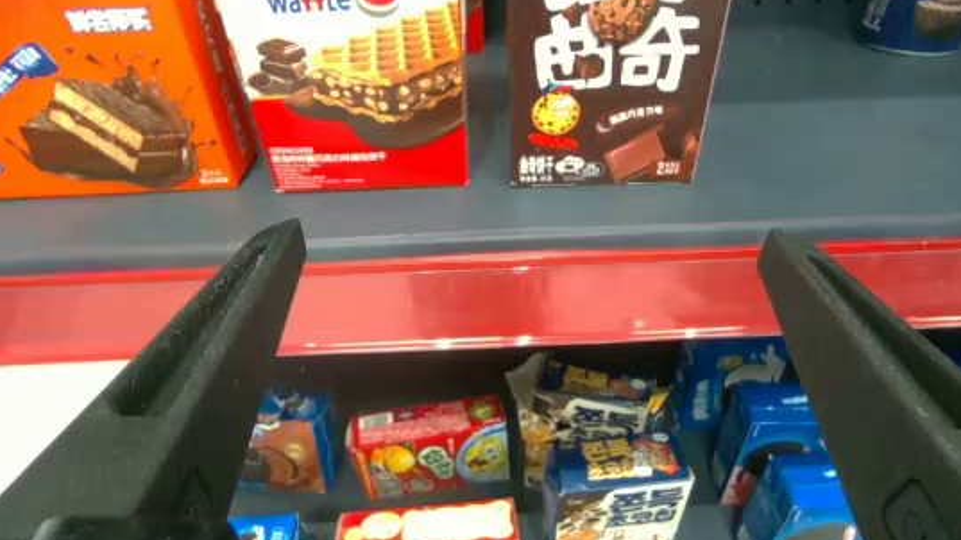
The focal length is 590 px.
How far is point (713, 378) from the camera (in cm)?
57.0
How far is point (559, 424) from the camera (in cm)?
51.7
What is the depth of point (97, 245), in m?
0.263
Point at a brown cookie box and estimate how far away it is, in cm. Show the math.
Position in the image: (620, 58)
Opposite edges: (509, 68), (716, 68)
Size in the image = 716 - 509 = 207 px
Physical size ~ 8.9 cm
Depth = focal length * physical size / size in the image = 590 * 8.9 / 207 = 25.4 cm
